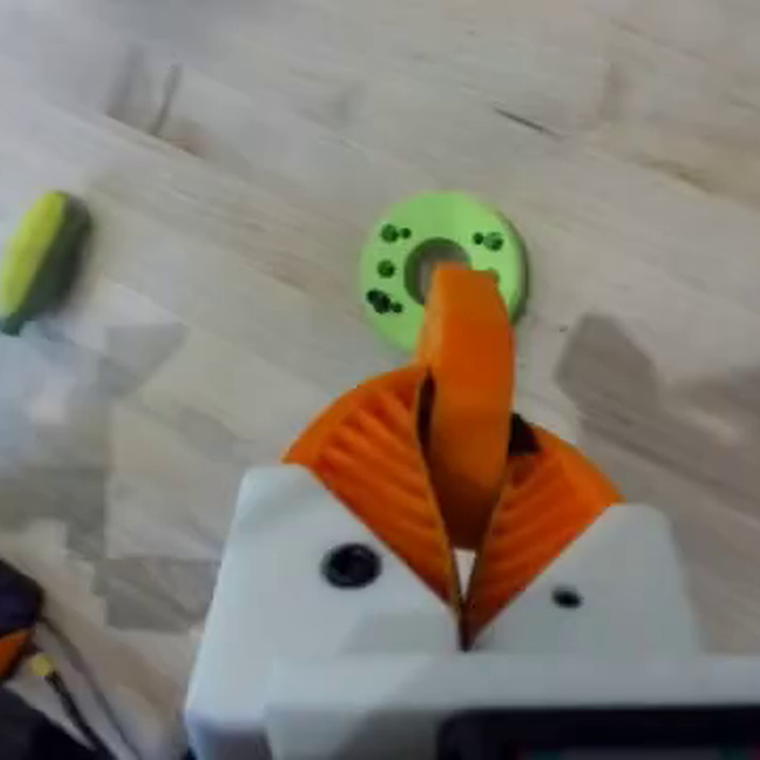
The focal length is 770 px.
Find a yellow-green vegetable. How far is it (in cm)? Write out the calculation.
Pixel: (39, 258)
Edge pixels: (18, 333), (65, 193)
Size in pixels = √((65 − 18)² + (333 − 193)²) = 148 px
Physical size ≈ 9.1 cm
Depth = focal length × physical size ÷ size in pixels = 770 × 9.1 ÷ 148 = 47.3 cm
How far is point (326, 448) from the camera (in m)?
0.17
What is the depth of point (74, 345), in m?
0.49
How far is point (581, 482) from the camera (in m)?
0.17
